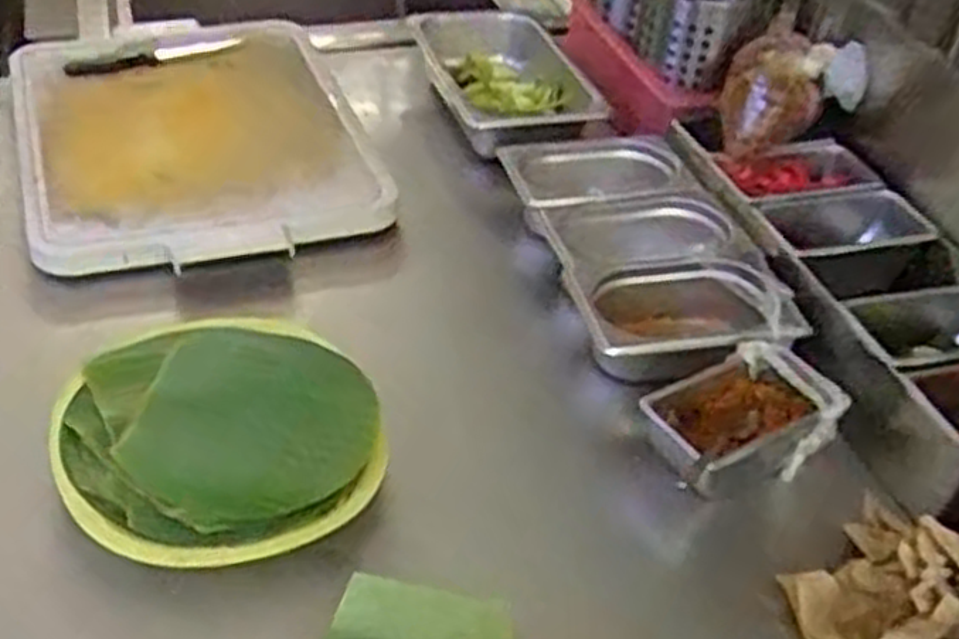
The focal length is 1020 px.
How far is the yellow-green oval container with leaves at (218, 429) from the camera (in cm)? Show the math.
Endpoints: (47, 442), (387, 442)
True span ≈ 24.9 cm
Span in the image = 387 − 47 = 340 px
Distance from the camera = focal length × true span ÷ span in the image = 1020 × 24.9 ÷ 340 = 74.7 cm
